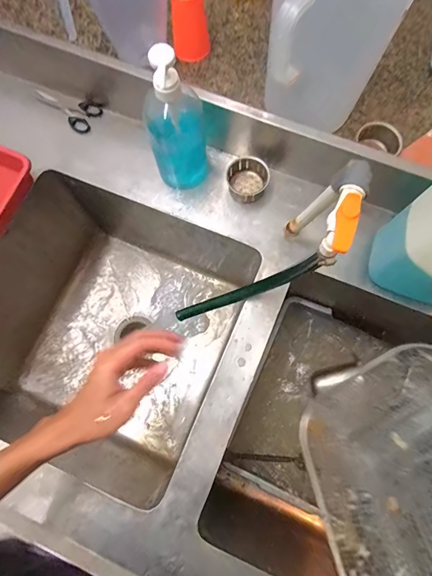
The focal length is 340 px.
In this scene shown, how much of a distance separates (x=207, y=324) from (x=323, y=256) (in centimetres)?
51.7

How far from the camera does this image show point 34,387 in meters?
0.849

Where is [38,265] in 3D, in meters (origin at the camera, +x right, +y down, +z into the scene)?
(-0.380, -0.047, 0.738)

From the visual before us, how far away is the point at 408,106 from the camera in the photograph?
0.647 metres

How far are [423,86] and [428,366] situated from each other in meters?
0.551

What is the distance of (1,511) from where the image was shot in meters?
0.510

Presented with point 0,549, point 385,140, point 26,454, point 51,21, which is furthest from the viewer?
point 51,21

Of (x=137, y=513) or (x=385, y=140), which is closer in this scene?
(x=137, y=513)

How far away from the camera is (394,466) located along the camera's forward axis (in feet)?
1.363

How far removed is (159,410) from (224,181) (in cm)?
55.3

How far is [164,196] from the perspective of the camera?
0.640 metres

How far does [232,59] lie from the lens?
0.674m

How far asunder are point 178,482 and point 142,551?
10.1cm

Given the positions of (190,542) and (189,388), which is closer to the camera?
(190,542)

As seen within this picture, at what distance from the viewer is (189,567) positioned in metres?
0.490

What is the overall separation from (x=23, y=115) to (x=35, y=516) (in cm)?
75.3

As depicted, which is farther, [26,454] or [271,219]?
[271,219]

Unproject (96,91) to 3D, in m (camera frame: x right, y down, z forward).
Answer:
(-0.242, -0.398, 0.699)

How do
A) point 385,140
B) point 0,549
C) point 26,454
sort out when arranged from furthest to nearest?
point 385,140
point 0,549
point 26,454

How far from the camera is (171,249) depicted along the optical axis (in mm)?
956

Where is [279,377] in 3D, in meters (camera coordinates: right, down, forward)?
(0.138, 0.193, 0.745)

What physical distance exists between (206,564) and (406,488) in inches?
11.88

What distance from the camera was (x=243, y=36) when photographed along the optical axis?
68.9 centimetres
